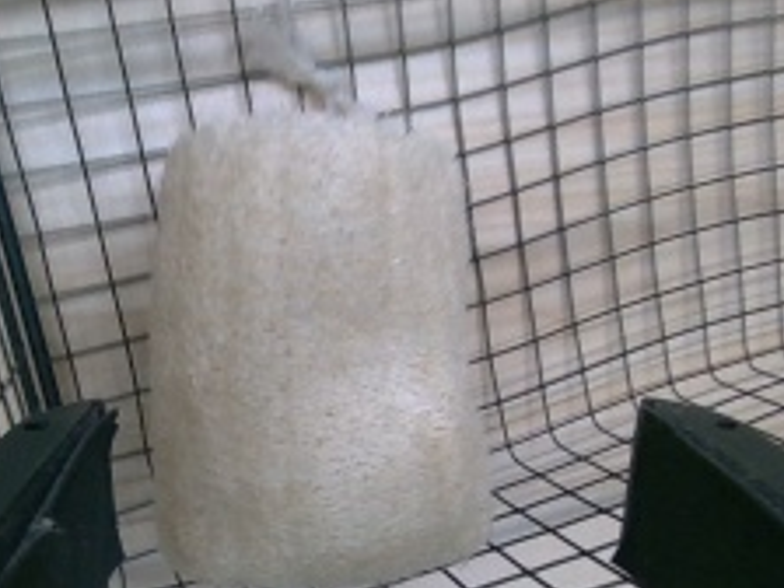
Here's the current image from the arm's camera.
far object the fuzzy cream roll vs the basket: The basket.
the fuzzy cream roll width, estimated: 5.5 cm.
